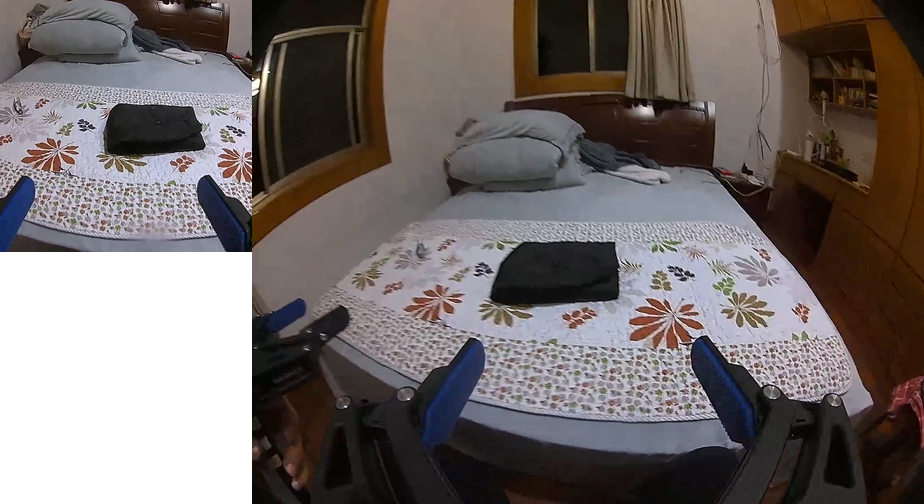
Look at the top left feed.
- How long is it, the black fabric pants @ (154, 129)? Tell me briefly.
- Best guess, 33.4 cm.
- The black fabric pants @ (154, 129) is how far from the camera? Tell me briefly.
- Its depth is about 63.6 cm.
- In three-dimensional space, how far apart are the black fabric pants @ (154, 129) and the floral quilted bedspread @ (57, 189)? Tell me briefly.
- The distance is about 35.5 cm.
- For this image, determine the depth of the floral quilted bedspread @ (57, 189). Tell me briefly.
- Roughly 47.0 cm.
